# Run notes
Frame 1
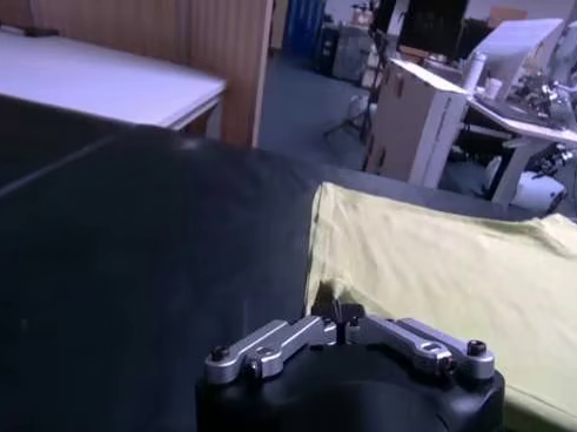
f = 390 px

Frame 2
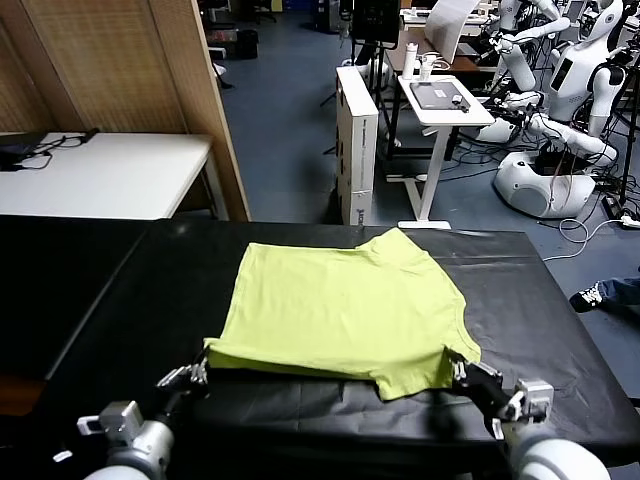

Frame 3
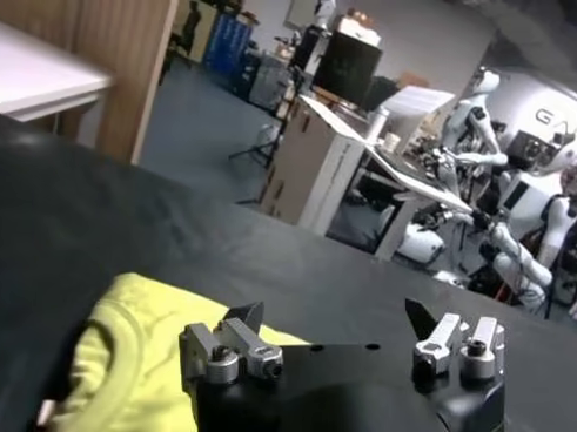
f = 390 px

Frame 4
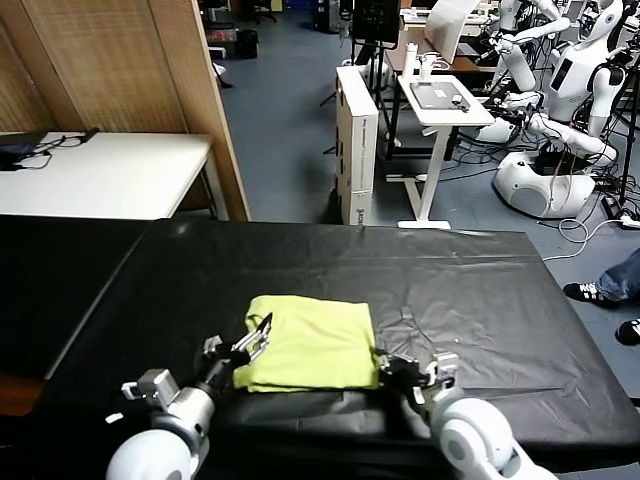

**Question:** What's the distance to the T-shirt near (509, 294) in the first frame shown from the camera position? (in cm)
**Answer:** 43.4 cm

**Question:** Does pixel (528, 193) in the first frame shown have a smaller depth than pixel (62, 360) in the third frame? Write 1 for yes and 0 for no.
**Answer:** 0

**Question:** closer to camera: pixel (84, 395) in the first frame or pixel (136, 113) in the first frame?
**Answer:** pixel (84, 395) in the first frame

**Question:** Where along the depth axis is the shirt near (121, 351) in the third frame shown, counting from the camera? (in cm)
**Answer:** 31.0 cm

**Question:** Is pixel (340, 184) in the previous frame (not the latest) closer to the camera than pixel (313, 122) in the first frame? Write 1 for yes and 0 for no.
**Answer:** 1

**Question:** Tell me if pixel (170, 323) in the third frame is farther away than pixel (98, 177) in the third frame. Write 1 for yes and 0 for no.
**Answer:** 0

